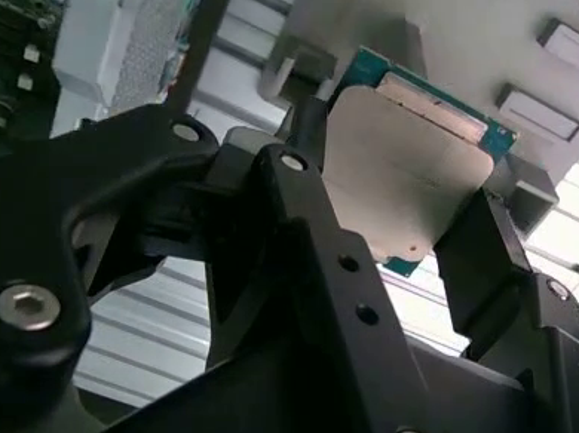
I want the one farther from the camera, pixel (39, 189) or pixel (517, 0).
Pixel (517, 0)
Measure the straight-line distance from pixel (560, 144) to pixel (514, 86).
5.5 centimeters
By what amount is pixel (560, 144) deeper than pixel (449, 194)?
23.0 centimeters
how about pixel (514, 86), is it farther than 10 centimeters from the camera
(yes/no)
Yes
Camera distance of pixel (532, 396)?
9.1 centimeters
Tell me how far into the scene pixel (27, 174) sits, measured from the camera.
8.5 centimeters
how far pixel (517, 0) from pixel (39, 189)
32.7 centimeters
